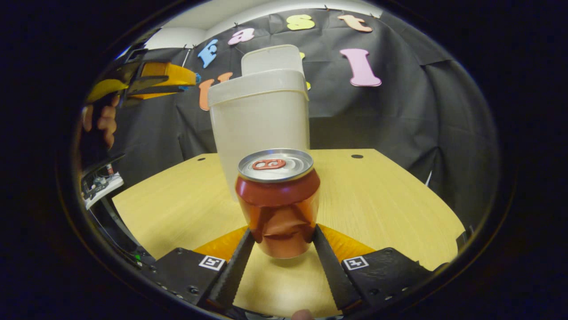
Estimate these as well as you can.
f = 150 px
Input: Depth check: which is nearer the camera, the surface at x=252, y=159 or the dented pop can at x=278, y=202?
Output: The dented pop can at x=278, y=202.
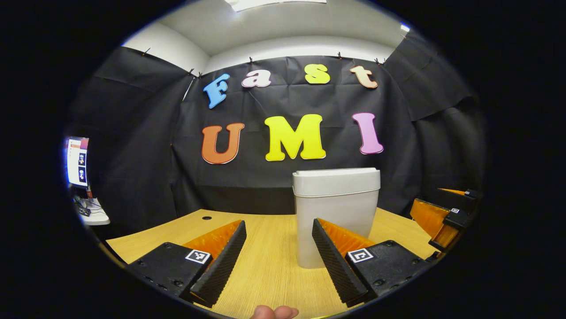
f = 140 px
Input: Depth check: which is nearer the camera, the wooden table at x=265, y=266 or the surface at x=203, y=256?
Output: The surface at x=203, y=256.
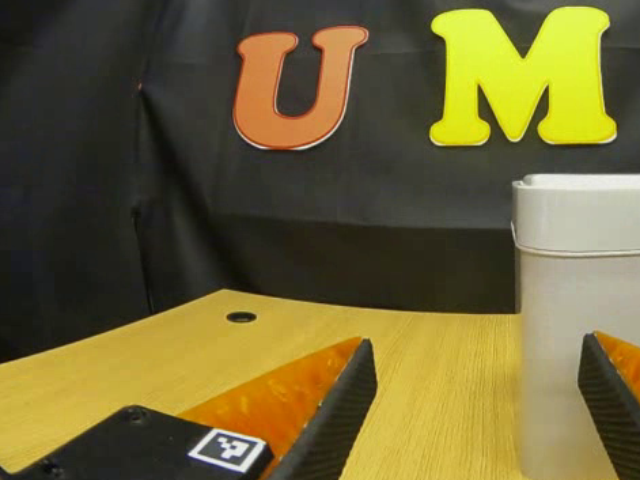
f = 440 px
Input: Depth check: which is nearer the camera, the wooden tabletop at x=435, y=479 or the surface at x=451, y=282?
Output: The wooden tabletop at x=435, y=479.
